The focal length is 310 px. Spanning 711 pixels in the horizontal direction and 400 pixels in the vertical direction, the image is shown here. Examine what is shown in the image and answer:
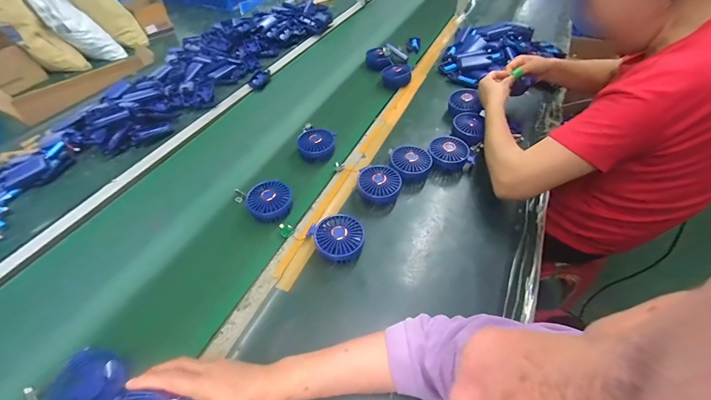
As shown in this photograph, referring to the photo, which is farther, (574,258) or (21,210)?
(574,258)

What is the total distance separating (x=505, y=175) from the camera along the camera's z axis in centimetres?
56.3

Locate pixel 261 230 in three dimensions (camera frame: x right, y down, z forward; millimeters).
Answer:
(-188, 60, 621)

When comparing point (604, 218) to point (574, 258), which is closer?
point (604, 218)

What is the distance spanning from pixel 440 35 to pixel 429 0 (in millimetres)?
132

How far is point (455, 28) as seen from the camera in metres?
1.107

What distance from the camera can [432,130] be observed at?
2.551 feet

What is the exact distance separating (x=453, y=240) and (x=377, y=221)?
0.147 metres

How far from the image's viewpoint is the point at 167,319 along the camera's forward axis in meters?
0.498

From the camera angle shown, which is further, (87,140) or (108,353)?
(87,140)

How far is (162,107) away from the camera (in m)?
0.839

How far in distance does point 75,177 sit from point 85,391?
47.6 cm

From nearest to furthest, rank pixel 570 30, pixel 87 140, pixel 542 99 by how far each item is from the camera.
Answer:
pixel 87 140 < pixel 542 99 < pixel 570 30

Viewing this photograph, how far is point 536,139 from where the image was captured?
774 mm

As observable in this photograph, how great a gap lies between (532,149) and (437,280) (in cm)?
28.5

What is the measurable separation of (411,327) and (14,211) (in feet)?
2.638

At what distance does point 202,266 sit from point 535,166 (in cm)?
61.8

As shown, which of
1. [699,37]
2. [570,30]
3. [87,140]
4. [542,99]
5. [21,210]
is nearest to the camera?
[699,37]

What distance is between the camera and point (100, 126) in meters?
0.755

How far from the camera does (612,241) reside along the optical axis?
671mm

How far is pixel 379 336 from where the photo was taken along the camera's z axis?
1.376 feet

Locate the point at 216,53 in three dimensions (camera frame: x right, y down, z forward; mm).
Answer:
(-453, -479, 1010)

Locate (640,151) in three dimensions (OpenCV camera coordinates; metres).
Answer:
(0.462, -0.079, 0.502)
